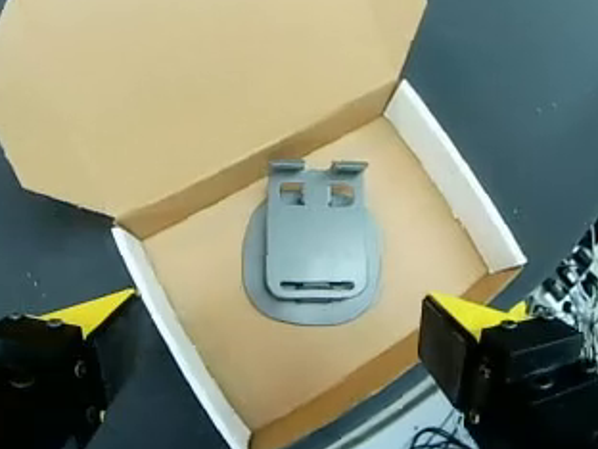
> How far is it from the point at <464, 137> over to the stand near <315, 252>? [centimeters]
14.4 centimeters
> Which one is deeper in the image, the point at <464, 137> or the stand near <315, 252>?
the point at <464, 137>
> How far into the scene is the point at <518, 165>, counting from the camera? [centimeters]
27.4 centimeters
